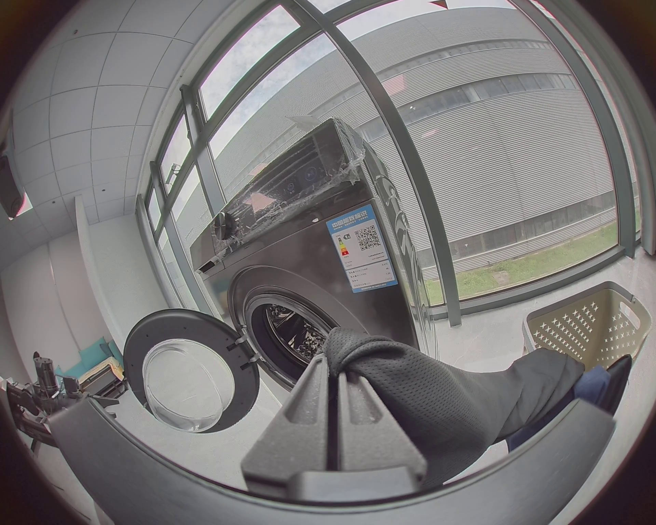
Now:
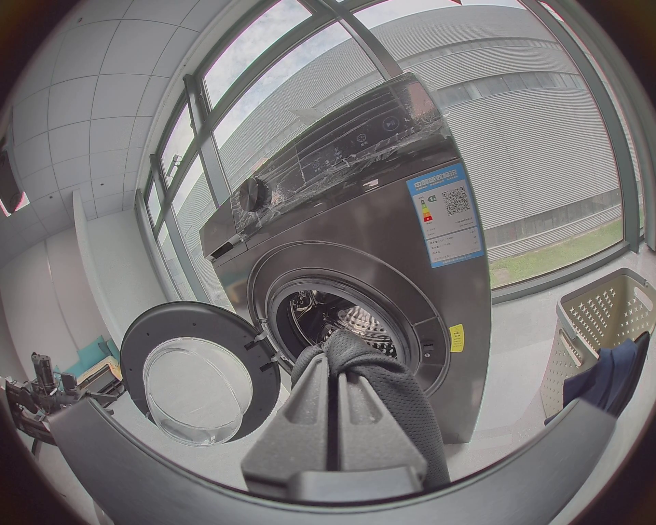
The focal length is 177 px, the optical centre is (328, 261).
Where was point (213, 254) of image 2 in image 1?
[201, 269]
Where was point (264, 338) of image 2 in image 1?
[244, 341]
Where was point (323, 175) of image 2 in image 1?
[267, 216]
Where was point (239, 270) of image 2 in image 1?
[221, 284]
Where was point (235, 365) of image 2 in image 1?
[220, 364]
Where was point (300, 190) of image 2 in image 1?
[254, 226]
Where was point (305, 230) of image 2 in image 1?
[261, 257]
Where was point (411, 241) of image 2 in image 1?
[334, 270]
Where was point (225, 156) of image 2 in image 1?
[221, 165]
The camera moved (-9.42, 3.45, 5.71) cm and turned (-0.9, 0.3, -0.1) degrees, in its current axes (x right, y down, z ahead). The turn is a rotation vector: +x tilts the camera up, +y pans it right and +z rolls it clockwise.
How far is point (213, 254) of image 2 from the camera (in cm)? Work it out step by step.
In image 1: (201, 269)
Lens distortion: too large to triangulate
Estimated depth ≈ 41.6 cm
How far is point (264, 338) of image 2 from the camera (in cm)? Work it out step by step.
In image 1: (244, 341)
Lens distortion: too large to triangulate
Estimated depth ≈ 44.9 cm
